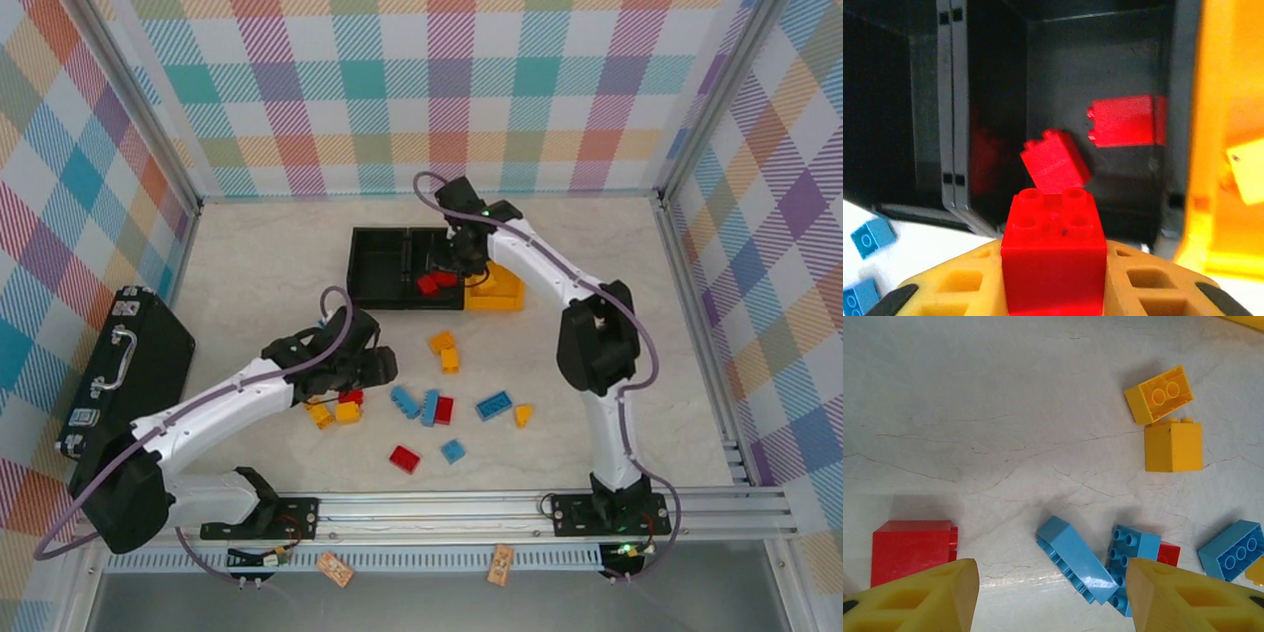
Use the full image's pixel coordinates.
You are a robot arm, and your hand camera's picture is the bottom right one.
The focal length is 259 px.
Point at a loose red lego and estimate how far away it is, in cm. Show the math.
Position in the image: (912, 543)
Edges: (872, 553), (957, 553)
Size in the image = 957 − 872 = 85 px
Physical size ≈ 4.7 cm
Distance = focal length × physical size ÷ size in the image = 259 × 4.7 ÷ 85 = 14.3 cm
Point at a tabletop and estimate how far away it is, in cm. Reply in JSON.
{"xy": [1008, 395], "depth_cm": 18.7}
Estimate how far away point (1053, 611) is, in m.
0.20
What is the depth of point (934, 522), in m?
0.17
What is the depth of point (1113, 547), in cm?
21.2
